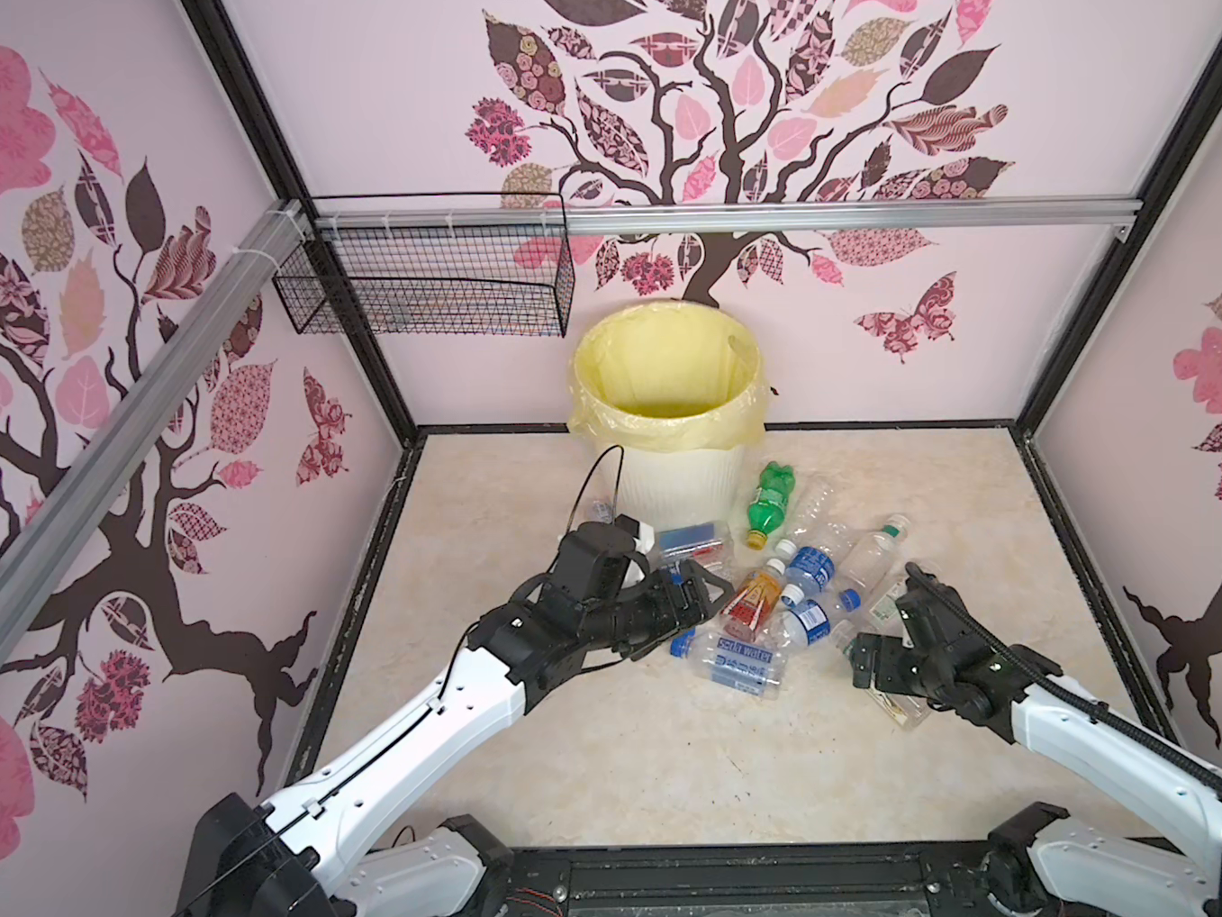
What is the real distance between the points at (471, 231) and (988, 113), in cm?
72.1
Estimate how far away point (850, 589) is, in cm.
97.5
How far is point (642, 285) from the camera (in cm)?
106.0
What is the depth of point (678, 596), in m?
0.672
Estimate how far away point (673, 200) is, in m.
0.949
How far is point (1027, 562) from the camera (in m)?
1.048
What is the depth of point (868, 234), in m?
1.004
